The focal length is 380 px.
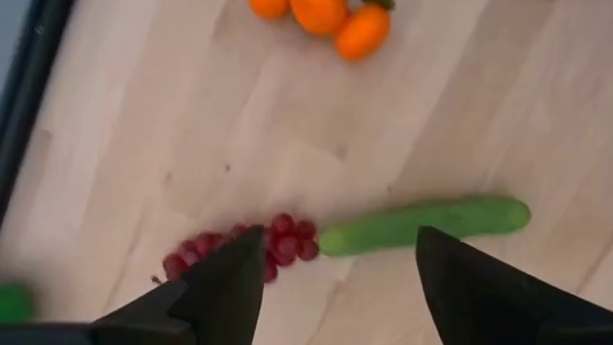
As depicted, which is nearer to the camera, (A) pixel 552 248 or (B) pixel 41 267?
(A) pixel 552 248

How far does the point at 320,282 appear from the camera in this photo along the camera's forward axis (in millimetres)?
335

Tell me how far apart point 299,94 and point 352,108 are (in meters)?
0.044

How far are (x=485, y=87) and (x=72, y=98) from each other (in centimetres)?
34.0

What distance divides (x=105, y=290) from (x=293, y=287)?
17.5 centimetres

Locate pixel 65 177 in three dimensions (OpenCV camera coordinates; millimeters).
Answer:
(-211, 4, 333)

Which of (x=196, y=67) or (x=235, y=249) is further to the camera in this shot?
(x=196, y=67)

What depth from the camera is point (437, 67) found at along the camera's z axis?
0.979ft

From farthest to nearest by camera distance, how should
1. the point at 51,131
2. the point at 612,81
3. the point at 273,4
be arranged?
the point at 51,131 > the point at 612,81 > the point at 273,4

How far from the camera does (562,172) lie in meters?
0.305

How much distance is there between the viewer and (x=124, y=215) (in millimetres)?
336

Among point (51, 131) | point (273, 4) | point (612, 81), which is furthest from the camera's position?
point (51, 131)

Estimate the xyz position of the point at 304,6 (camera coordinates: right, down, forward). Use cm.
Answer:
(-0.2, -11.2, 25.5)

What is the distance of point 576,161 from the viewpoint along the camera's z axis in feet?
0.995

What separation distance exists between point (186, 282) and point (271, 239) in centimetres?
22.2

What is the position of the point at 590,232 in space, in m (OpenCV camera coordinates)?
(0.240, 0.050, 0.312)

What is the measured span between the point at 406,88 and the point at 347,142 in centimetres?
6.4

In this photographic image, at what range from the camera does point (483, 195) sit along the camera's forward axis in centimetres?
29.5

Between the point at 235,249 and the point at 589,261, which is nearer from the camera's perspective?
the point at 235,249

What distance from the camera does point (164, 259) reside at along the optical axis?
1.081 feet

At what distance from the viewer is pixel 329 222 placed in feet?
1.068

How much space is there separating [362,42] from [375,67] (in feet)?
0.129

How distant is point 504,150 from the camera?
30.6 centimetres
